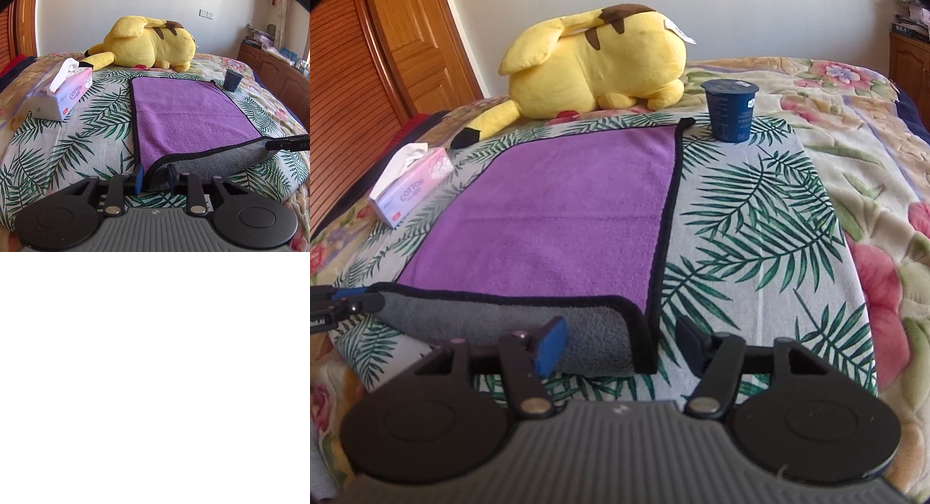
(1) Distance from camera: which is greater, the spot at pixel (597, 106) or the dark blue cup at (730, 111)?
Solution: The spot at pixel (597, 106)
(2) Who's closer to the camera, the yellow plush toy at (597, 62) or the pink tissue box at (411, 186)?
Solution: The pink tissue box
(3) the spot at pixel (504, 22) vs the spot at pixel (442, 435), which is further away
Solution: The spot at pixel (504, 22)
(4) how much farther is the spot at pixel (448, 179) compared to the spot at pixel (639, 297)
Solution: ~22.2 centimeters
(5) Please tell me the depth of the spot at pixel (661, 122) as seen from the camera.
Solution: ~35.9 centimeters
